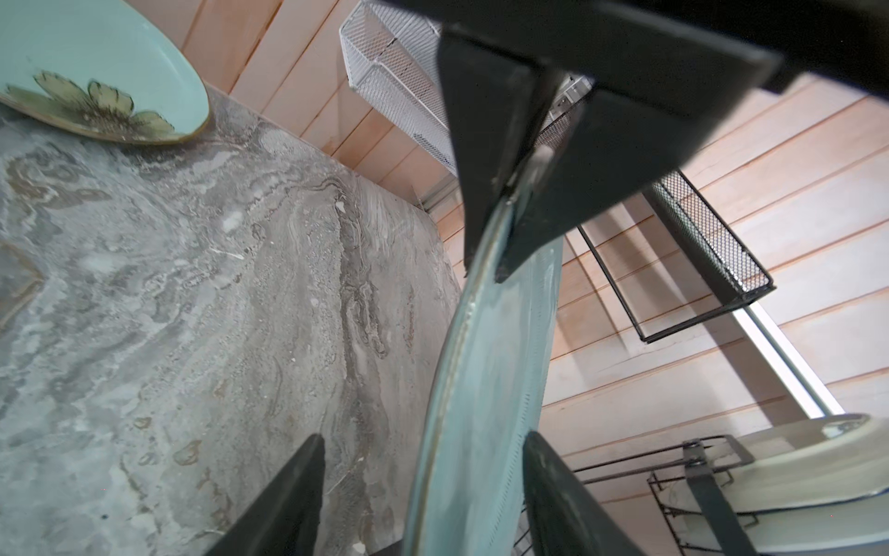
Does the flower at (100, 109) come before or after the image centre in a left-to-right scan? before
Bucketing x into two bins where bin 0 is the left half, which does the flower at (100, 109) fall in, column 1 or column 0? column 0
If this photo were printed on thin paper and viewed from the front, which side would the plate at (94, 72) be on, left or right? left
